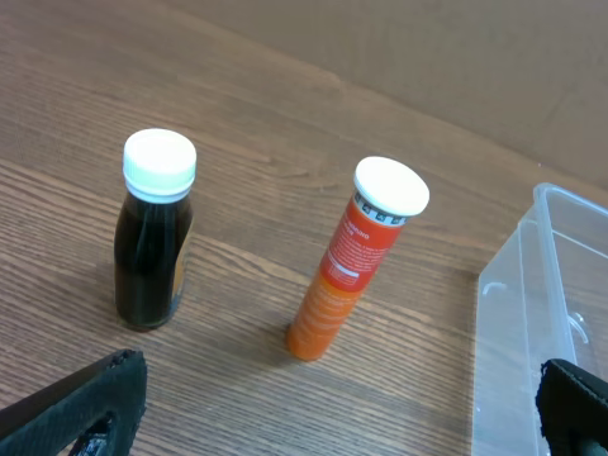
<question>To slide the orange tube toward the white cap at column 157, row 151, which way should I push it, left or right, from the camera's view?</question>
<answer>left</answer>
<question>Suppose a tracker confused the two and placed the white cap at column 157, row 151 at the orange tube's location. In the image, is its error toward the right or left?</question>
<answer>right</answer>
